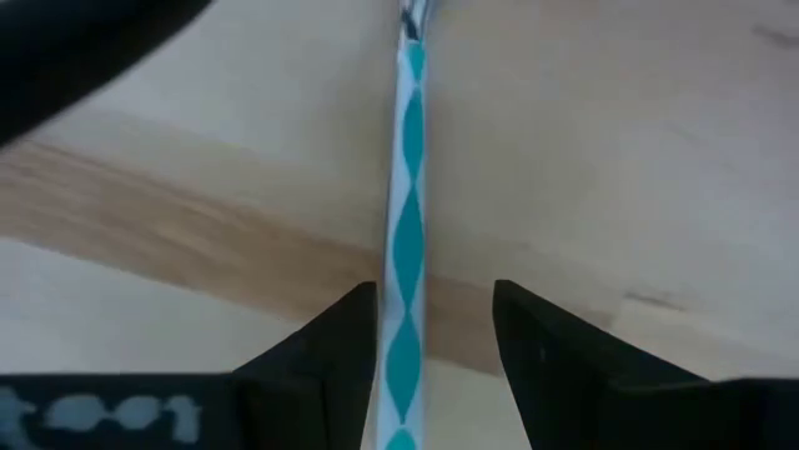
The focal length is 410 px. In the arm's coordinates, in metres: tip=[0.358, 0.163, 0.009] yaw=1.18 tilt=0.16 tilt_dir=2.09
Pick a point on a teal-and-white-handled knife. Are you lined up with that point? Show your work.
Teal-and-white-handled knife: at (408, 251)
Where the gripper would land: (427, 270)
Offset right in the image ≈ -0.006 m
Offset up in the image ≈ 0.006 m
Image right, in the arm's axes = (cos(yaw), sin(yaw)) = (cos(1.18), sin(1.18)) = (0.381, 0.925)
Image up, in the arm's axes = (-sin(yaw), cos(yaw)) = (-0.925, 0.381)
Move = offset right × image right + offset up × image up = -0.006 × (0.381, 0.925) + 0.006 × (-0.925, 0.381) = (-0.008, -0.003) m
New position = tip + move = (0.358, 0.163) + (-0.008, -0.003) = (0.350, 0.160) m
Distance to move = √((-0.008)² + (-0.003)²) = 0.009 m
Lined up (within 0.02 m)? 0.009 < 0.02, so yes
